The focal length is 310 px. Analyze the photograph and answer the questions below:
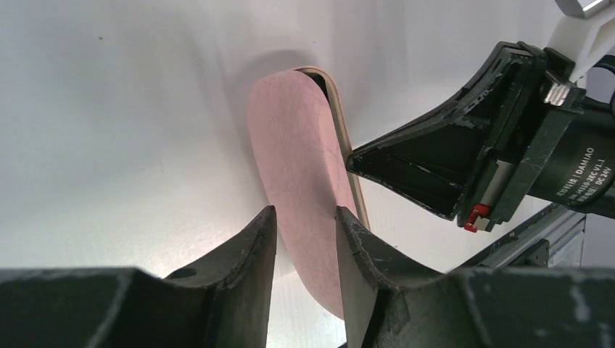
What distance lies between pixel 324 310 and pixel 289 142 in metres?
0.17

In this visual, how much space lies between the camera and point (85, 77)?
0.15m

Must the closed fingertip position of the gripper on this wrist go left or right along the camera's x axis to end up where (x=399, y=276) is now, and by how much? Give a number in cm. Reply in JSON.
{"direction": "right", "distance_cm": 2.1}

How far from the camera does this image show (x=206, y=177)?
19.3cm

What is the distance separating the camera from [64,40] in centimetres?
14.6

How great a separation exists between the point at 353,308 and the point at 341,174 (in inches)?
3.24

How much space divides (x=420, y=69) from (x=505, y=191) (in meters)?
0.17

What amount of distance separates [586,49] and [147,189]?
233 mm

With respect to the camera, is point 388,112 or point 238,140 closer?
point 238,140

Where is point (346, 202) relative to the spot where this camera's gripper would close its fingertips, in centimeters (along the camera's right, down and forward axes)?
(2.1, -0.4, 1.1)

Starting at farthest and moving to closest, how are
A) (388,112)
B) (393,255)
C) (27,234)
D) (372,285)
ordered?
(388,112), (27,234), (393,255), (372,285)

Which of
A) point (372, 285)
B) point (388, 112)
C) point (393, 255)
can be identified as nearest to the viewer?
point (372, 285)

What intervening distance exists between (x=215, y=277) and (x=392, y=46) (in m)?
0.26

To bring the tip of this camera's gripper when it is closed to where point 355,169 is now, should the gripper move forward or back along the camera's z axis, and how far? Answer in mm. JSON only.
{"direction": "forward", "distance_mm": 72}

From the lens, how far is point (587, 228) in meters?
0.65

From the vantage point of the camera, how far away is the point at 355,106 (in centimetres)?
25.3

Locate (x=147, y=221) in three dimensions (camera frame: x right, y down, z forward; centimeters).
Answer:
(-9.2, 2.5, 17.6)

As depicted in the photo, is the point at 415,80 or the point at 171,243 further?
the point at 415,80

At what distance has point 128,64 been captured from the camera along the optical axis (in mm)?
161

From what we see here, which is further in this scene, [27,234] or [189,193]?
[189,193]

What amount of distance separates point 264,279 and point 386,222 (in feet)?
0.70

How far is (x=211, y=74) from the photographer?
0.611 feet

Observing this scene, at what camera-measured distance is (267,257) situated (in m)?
0.11

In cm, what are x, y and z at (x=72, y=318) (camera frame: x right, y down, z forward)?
(-2.4, 1.4, 3.1)

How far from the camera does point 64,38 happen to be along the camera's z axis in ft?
0.48

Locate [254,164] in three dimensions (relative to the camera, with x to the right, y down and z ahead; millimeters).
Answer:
(-37, -8, 210)

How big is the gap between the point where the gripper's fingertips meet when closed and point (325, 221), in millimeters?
12
